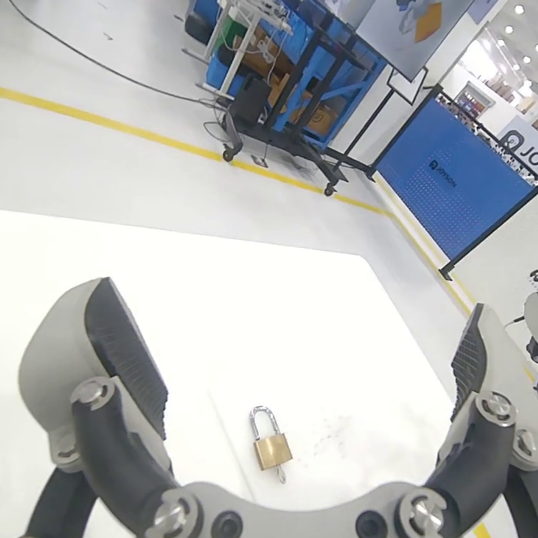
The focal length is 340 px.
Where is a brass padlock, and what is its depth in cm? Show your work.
Position in the image: (271, 450)
Edges: (260, 406), (281, 482)
Size in the image = sqrt((281 - 260)^2 + (482 - 406)^2) = 79 px
Physical size: about 9.6 cm
Distance from the camera = focal length * physical size / size in the image = 340 * 9.6 / 79 = 41.3 cm
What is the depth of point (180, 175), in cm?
182.9
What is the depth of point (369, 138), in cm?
326.7
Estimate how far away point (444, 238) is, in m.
3.17
